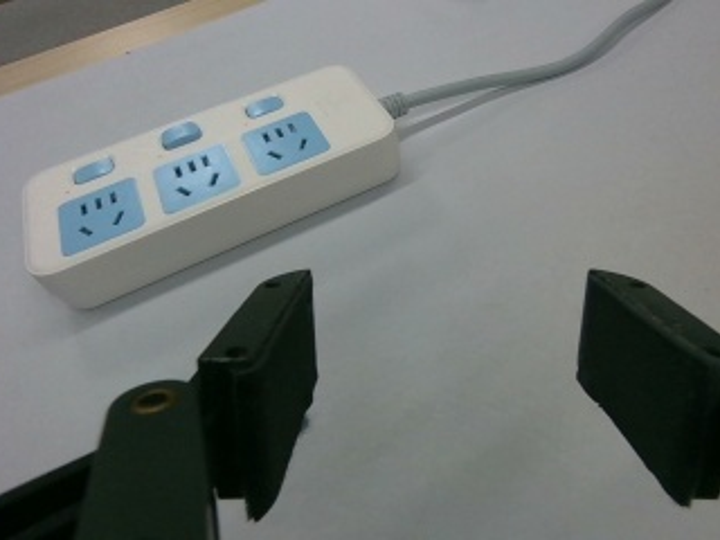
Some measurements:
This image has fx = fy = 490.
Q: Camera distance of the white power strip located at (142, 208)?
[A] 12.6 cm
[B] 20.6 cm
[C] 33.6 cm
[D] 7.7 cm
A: B
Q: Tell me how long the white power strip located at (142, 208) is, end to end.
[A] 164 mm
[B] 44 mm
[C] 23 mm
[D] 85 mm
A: A
